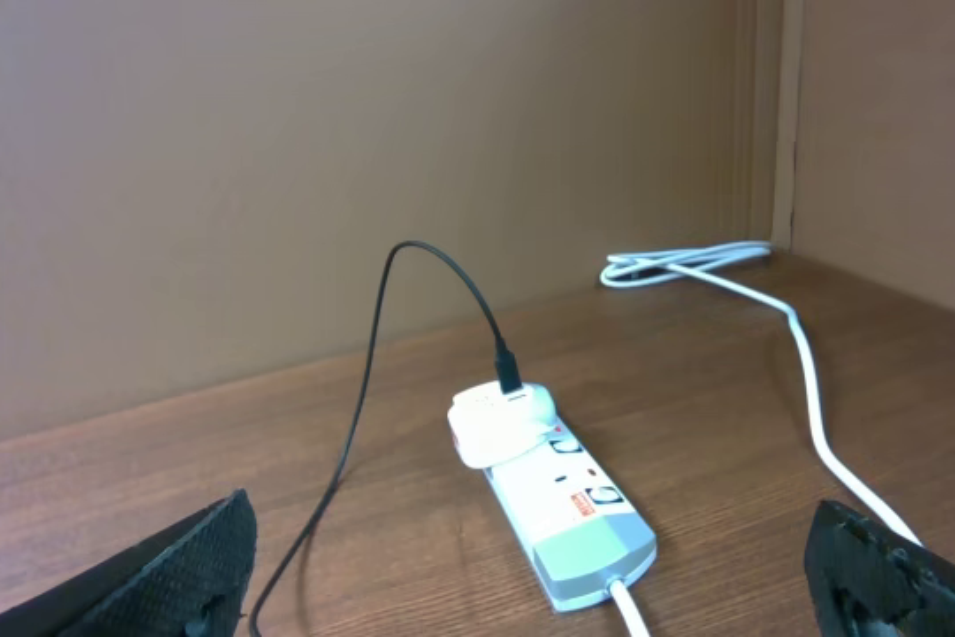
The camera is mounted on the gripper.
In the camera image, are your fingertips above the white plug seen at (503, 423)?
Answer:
No.
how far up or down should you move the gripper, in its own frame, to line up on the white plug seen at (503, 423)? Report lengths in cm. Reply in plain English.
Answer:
The gripper's vertical error to the white plug seen at (503, 423), expressed in its own frame, is 14.3 cm down.
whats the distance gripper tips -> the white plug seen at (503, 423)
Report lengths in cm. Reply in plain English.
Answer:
From the fingertips, the distance to the white plug seen at (503, 423) comes to 27.4 cm.
